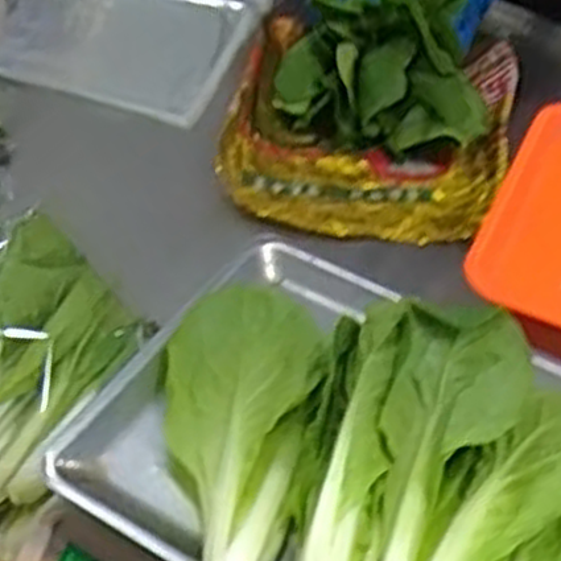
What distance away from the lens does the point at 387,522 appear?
50.0 cm

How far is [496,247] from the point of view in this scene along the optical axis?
665 millimetres

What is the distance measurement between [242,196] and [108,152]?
19.4 centimetres

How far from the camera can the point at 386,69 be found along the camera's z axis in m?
0.891

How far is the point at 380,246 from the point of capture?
83.4 cm

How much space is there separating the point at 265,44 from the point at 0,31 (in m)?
0.287

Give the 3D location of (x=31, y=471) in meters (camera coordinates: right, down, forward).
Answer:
(-0.154, 0.118, 0.589)

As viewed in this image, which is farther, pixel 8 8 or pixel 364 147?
pixel 8 8

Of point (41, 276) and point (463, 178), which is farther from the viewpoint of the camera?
point (463, 178)

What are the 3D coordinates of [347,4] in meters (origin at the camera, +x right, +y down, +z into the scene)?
(0.060, -0.253, 0.935)

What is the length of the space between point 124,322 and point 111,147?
355 mm

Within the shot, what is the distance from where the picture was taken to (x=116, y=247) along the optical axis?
104.1 centimetres

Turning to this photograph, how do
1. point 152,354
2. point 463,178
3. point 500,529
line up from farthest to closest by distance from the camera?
point 463,178 → point 152,354 → point 500,529

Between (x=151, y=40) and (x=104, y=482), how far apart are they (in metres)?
0.613

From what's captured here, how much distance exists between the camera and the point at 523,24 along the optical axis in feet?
3.728

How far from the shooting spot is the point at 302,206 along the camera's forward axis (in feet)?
2.775

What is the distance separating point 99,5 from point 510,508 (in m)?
0.757

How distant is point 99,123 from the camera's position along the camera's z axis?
0.952 meters

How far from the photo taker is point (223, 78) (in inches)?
38.03

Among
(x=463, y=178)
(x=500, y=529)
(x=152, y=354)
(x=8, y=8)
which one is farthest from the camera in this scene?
(x=8, y=8)

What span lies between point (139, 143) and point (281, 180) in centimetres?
16.9

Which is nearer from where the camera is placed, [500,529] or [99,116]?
[500,529]

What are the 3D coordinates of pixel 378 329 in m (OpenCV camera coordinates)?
(0.054, 0.027, 0.551)
